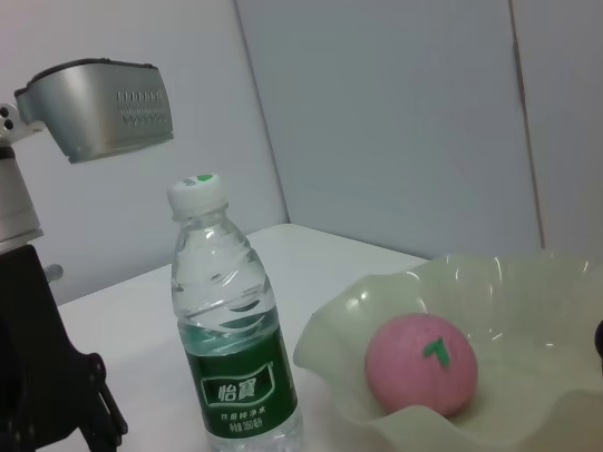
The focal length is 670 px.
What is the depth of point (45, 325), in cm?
33.4
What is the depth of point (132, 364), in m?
0.587
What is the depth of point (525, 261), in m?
0.487
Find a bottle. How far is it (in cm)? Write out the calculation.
Location: (223, 295)
Edges: (179, 332), (277, 310)
Size in pixels = √((277 − 179)² + (332 − 310)²) = 100 px
Physical size ≈ 5.9 cm
Depth = focal length × physical size ÷ size in pixels = 670 × 5.9 ÷ 100 = 39.5 cm
